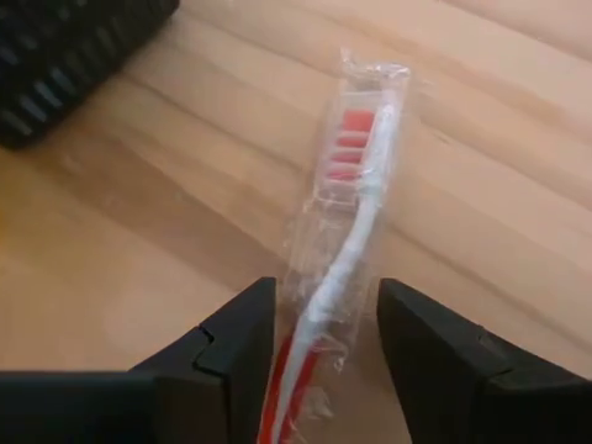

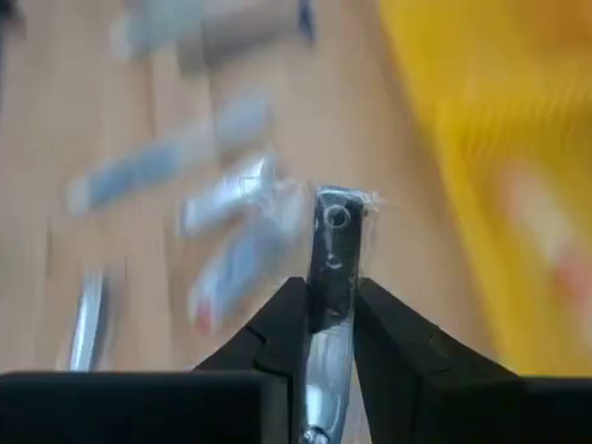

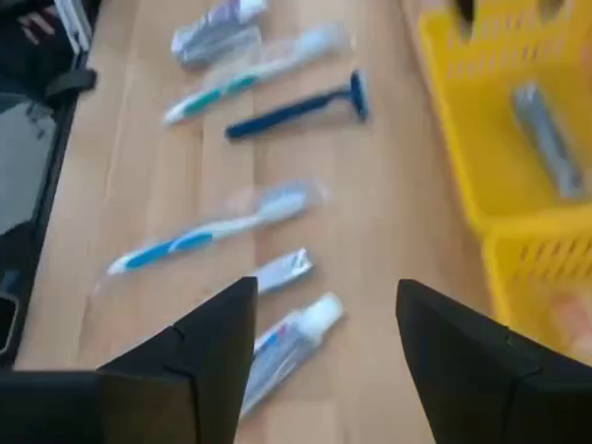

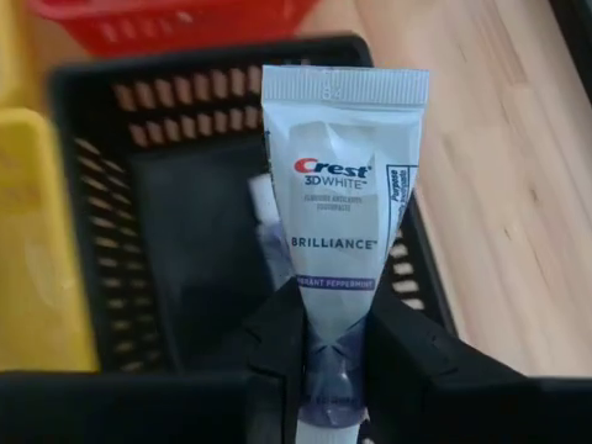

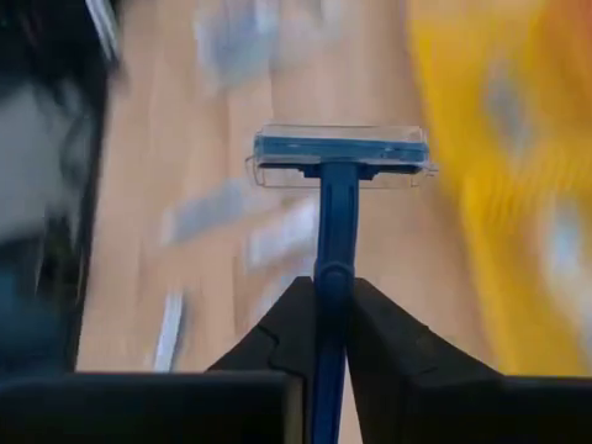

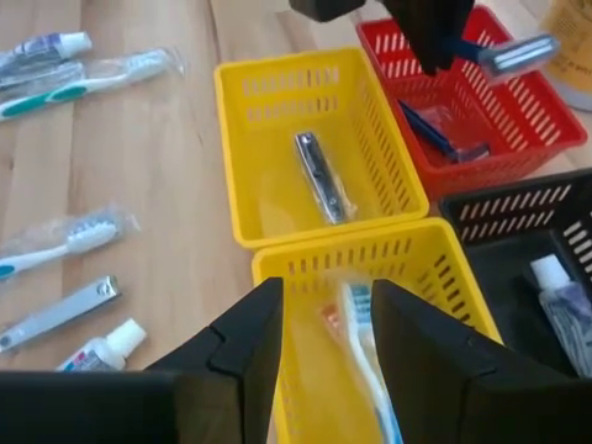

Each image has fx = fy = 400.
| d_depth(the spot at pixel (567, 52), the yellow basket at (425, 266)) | 71 mm |
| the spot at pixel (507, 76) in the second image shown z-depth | 285 mm |
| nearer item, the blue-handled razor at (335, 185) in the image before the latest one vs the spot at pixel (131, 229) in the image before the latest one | the blue-handled razor at (335, 185) in the image before the latest one |
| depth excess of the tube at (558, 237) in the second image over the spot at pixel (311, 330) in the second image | 137 mm |
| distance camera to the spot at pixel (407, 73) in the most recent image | 354 mm |
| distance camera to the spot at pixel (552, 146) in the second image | 228 mm |
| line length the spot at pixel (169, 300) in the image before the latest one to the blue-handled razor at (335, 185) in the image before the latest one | 282 mm |
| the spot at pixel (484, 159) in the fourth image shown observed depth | 219 mm |
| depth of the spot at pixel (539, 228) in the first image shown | 111 mm |
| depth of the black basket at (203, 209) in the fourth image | 179 mm |
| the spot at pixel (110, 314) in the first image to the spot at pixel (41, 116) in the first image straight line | 69 mm |
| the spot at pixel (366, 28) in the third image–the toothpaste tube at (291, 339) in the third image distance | 265 mm |
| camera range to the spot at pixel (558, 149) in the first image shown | 118 mm |
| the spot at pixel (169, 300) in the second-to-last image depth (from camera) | 340 mm |
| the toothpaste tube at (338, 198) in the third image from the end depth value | 85 mm |
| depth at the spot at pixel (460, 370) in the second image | 60 mm |
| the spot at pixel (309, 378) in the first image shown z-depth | 104 mm |
